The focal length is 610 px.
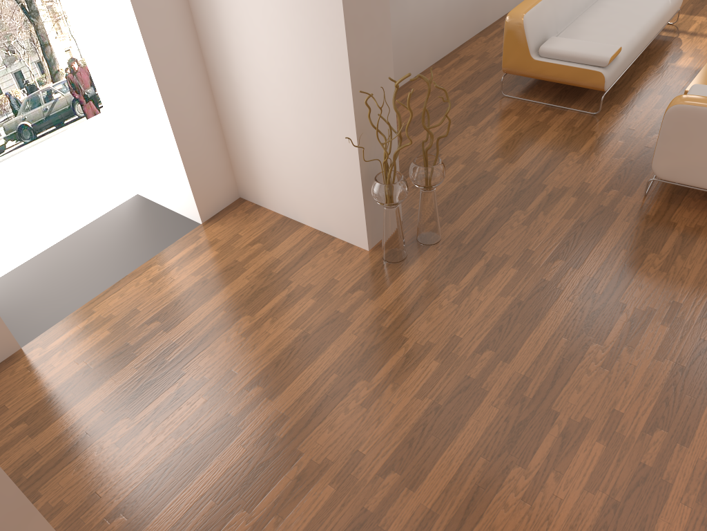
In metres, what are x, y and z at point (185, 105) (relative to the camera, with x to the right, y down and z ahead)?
(-0.99, -0.94, 3.61)

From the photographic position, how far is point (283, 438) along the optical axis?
272 centimetres

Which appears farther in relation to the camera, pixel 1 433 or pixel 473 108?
pixel 473 108

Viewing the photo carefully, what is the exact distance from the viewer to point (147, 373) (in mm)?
3096

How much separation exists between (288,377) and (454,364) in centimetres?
81

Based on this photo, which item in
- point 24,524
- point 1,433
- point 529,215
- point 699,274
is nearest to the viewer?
point 24,524

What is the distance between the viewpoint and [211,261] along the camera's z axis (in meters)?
3.73

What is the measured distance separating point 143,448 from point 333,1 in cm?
218

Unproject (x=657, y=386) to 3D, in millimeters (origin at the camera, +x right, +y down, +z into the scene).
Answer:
(1359, 538, 2736)

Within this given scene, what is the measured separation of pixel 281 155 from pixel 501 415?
1959 millimetres

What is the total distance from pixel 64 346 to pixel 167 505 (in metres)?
1.23

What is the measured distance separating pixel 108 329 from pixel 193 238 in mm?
830

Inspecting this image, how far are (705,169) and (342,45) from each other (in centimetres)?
217

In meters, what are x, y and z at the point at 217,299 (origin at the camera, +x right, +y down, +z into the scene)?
(-0.77, 0.19, 3.46)

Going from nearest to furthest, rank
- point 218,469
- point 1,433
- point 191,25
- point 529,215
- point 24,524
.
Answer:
point 24,524
point 218,469
point 1,433
point 191,25
point 529,215

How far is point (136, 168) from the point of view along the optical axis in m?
4.19

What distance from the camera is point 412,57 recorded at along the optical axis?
5305mm

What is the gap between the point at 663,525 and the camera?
7.45 ft

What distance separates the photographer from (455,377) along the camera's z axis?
2.88 m

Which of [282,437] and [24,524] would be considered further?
[282,437]

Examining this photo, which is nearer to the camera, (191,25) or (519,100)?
(191,25)

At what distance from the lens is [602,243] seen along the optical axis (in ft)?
11.5

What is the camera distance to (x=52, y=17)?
4.90 meters
